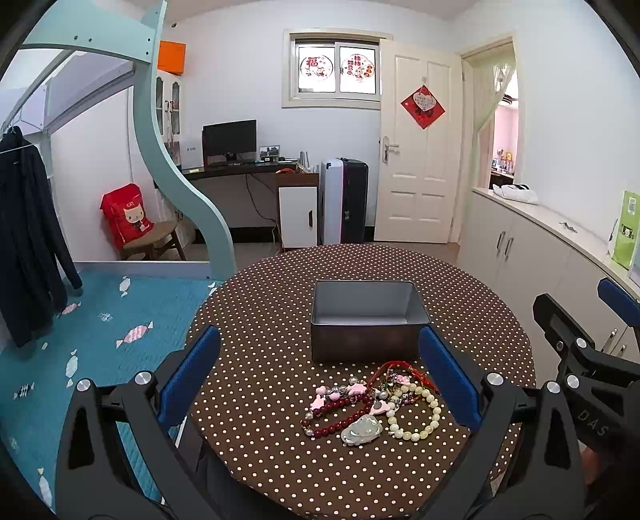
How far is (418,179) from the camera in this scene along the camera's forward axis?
2.116m

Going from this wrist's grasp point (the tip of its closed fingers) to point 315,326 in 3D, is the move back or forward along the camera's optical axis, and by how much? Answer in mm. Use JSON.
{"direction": "forward", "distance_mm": 139}

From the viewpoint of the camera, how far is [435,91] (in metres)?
1.709

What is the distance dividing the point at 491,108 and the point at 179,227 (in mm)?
3191

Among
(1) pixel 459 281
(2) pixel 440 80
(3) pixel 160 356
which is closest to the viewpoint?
(1) pixel 459 281

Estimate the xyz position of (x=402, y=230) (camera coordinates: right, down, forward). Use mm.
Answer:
(829, -277, 2360)

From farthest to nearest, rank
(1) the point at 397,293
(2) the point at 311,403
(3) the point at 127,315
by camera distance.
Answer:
(3) the point at 127,315, (1) the point at 397,293, (2) the point at 311,403

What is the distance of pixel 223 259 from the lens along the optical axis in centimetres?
89.1

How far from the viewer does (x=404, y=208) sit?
7.392ft

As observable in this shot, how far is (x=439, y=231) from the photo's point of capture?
7.699 feet

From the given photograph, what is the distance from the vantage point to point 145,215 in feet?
4.996

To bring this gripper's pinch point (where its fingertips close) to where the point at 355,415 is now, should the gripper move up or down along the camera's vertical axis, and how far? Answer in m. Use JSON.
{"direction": "down", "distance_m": 0.133}

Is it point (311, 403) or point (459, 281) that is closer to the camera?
point (311, 403)

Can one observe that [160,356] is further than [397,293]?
Yes

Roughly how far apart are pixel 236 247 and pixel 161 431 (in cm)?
244.0

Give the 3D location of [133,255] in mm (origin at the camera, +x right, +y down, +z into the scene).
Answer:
(-1464, -25, 1526)

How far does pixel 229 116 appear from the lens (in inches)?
73.92

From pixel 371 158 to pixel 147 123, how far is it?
191.4cm

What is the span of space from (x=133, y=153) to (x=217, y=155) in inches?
31.63

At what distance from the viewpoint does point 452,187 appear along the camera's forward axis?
213.5 cm

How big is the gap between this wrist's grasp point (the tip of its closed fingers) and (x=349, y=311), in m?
0.251

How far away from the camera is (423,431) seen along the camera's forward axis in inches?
7.61

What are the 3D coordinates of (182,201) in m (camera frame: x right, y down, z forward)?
(-0.500, -0.207, 0.778)

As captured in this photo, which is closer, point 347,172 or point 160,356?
point 160,356

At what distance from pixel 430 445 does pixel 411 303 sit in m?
0.204

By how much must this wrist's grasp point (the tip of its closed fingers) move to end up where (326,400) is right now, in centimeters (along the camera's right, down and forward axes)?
(0.8, 12.4, 11.2)

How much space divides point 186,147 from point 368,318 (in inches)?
93.14
